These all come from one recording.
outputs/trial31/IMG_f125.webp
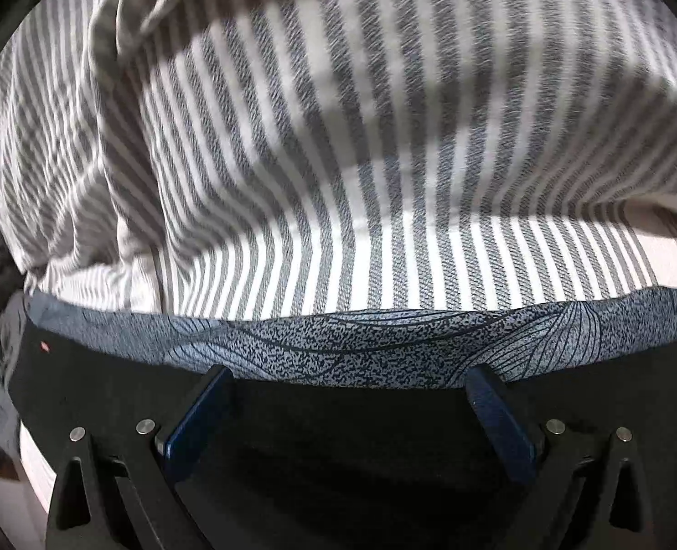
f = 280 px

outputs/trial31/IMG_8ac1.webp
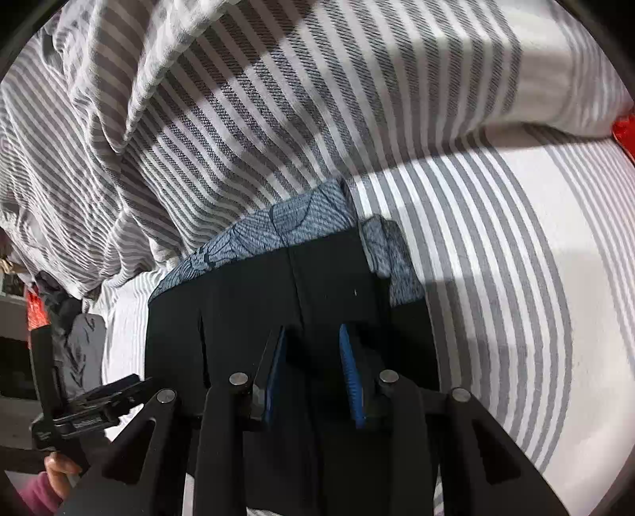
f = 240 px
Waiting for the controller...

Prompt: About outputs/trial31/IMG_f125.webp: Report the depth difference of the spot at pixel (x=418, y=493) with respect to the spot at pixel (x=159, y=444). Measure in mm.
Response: ~30mm

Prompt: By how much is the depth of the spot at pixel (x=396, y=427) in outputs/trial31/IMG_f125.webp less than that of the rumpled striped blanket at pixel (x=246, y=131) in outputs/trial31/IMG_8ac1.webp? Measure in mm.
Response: 32mm

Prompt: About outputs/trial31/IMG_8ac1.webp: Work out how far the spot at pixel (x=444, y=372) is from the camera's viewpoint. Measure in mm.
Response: ~126mm

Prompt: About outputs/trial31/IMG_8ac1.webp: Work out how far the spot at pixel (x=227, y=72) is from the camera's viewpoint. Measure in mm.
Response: ~105mm

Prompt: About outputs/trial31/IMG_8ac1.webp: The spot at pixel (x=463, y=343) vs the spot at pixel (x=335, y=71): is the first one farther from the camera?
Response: yes

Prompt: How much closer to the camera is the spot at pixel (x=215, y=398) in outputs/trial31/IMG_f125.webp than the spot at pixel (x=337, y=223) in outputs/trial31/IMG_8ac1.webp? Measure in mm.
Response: 35mm

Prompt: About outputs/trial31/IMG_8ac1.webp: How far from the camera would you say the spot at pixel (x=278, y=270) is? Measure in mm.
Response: ~135mm

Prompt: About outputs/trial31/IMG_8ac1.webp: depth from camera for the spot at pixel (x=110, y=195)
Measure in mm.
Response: ~209mm

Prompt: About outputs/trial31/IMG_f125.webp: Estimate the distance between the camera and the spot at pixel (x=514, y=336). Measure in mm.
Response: ~110mm

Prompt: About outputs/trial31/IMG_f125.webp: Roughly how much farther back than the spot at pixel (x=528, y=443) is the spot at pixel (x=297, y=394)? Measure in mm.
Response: ~66mm

